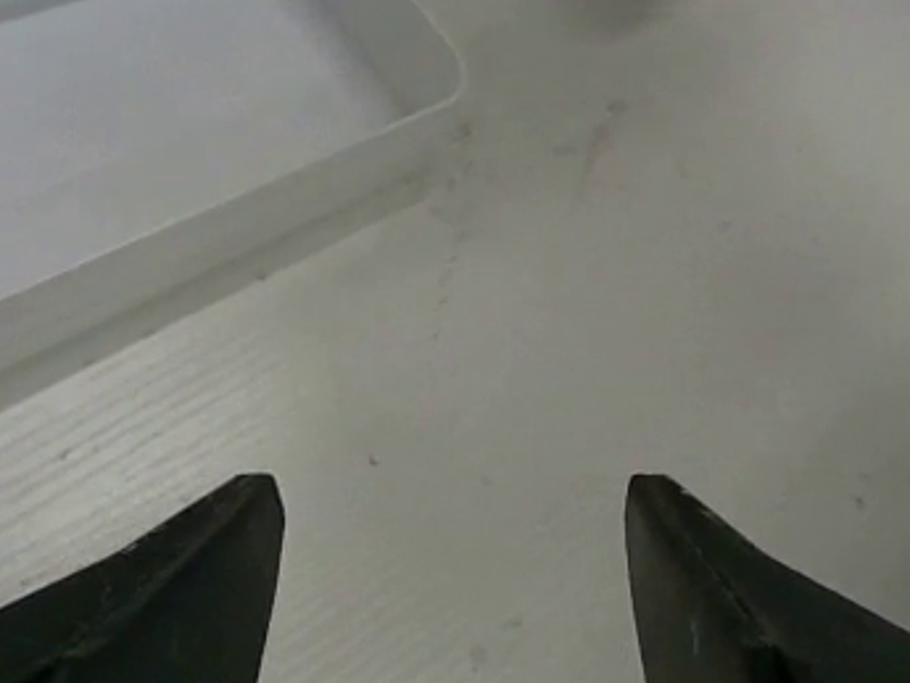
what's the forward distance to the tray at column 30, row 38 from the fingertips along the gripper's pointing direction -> 18.8 cm
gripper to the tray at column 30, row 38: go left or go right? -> left
